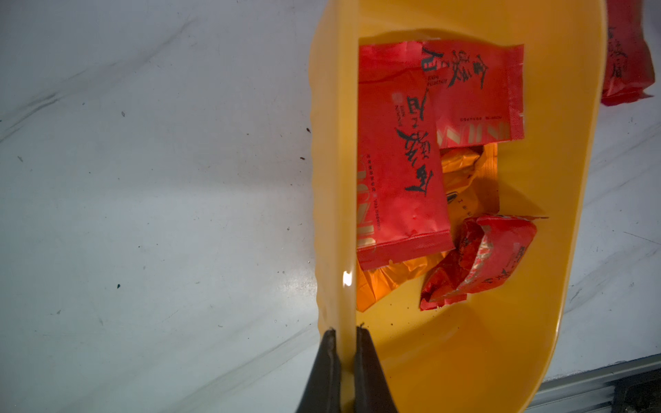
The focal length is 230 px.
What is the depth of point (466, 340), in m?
0.215
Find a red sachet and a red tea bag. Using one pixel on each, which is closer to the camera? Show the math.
Red sachet: pixel (476, 267), depth ≈ 17.7 cm
Red tea bag: pixel (402, 230), depth ≈ 14.7 cm
Depths: 14.7 < 17.7
Answer: red tea bag
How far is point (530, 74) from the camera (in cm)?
16.8
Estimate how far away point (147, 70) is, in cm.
15.9
